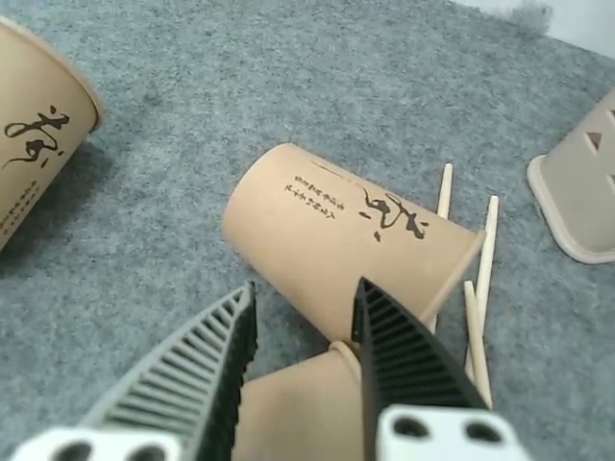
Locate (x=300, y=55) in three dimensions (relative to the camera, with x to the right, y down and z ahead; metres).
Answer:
(0.000, -0.113, 0.283)

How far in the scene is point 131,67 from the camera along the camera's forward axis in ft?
0.850

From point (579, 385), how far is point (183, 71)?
27.1 cm

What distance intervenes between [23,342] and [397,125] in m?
0.224

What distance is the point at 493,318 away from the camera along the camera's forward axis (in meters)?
0.217

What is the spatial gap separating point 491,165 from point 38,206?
0.248 metres

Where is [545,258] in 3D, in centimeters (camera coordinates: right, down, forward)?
(13.2, 1.6, 23.5)

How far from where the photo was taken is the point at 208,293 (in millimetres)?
204

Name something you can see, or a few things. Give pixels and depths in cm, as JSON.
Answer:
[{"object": "side-lying cup", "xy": [347, 230], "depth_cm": 15.0}]

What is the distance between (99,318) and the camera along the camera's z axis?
19.3 centimetres

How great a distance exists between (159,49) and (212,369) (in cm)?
23.3

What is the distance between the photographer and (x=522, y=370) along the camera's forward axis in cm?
20.8

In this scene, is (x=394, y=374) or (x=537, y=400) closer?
(x=394, y=374)

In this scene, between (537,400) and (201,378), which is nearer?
(201,378)

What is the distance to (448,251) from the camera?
0.464 ft

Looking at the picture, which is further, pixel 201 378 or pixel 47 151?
pixel 47 151

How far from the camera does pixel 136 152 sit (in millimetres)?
234

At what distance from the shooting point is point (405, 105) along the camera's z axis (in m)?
0.274
